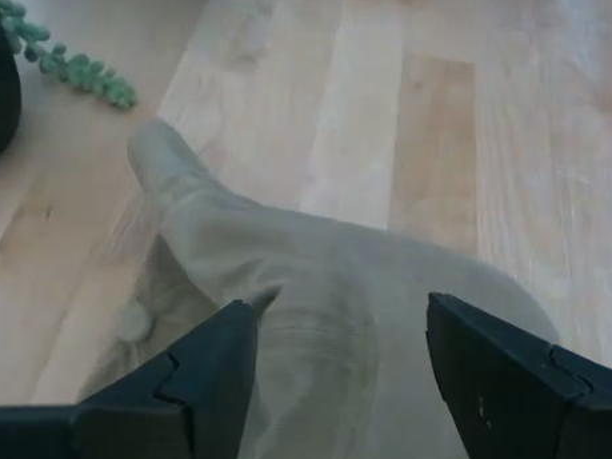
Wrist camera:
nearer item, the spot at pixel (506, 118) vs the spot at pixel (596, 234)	The spot at pixel (596, 234).
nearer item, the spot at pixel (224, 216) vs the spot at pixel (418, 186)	The spot at pixel (224, 216).
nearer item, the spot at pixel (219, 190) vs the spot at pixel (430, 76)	The spot at pixel (219, 190).
